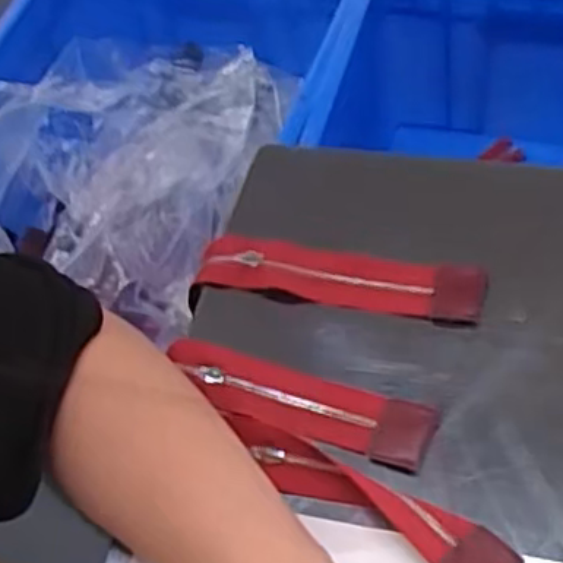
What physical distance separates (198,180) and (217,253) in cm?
36.4

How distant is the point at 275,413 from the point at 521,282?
147mm

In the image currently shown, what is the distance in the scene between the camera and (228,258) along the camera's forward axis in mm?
499

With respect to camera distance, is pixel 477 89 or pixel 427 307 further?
pixel 477 89

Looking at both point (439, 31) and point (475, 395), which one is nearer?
point (475, 395)

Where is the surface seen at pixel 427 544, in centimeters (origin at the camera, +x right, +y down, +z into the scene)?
(6.5, 11.7, 38.1)

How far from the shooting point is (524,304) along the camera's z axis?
45.2 cm

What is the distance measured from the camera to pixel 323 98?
102.8 centimetres

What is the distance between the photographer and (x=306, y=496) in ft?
1.351

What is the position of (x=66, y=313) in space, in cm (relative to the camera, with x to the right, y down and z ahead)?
(-9.6, 1.5, 41.0)

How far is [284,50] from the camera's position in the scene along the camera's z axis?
1015mm

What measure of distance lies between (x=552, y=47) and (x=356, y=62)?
211 mm

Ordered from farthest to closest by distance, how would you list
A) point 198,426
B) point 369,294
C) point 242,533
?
1. point 369,294
2. point 198,426
3. point 242,533

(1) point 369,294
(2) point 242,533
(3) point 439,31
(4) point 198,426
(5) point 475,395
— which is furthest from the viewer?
(3) point 439,31

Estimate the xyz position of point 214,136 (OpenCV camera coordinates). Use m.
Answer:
(-0.063, -0.139, 0.884)

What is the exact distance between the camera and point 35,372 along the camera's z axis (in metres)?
0.393

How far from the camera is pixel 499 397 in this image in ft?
1.401

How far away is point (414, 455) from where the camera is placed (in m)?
0.413

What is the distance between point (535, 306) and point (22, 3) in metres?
0.865

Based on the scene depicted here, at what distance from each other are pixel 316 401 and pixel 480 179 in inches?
6.42

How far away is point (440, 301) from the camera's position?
46.4 centimetres

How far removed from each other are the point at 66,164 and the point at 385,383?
0.565m
